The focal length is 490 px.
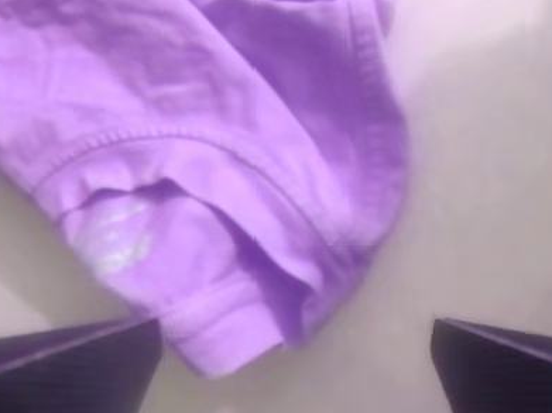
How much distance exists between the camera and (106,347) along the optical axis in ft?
0.28

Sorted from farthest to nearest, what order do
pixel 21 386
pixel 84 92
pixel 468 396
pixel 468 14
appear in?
pixel 84 92
pixel 468 14
pixel 468 396
pixel 21 386

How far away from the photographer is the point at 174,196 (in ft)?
0.51

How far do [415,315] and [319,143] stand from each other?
0.07 m

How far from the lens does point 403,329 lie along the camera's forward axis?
0.17 meters

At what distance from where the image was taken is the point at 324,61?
0.15 meters

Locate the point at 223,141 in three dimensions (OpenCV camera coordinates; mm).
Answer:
(-17, -21, 155)

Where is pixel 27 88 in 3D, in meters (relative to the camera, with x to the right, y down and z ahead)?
(-0.098, -0.046, 0.169)

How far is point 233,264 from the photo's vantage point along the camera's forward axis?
0.16 meters

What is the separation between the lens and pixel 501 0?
0.14m

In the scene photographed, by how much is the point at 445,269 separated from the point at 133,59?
0.13 metres

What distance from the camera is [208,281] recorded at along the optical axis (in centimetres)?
15.6

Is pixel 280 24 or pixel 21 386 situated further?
pixel 280 24

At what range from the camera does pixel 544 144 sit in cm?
14.3

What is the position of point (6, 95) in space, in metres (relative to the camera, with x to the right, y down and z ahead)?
(-0.109, -0.044, 0.170)

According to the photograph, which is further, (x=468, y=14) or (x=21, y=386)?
(x=468, y=14)

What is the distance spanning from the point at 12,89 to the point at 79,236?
7.0 centimetres

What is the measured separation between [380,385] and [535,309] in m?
0.07

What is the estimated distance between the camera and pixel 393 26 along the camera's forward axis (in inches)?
6.07

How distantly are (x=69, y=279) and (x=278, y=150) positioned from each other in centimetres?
13.6

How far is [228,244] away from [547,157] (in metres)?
0.11

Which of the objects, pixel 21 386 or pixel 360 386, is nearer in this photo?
pixel 21 386

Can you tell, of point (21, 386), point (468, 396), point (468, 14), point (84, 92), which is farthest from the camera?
point (84, 92)
